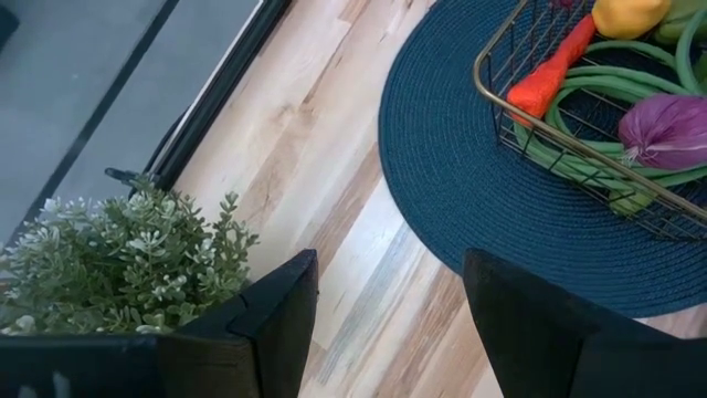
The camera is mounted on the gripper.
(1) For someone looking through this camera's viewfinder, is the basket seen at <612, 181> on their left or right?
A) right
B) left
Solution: A)
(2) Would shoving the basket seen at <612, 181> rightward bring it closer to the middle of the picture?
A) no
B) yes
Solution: A)
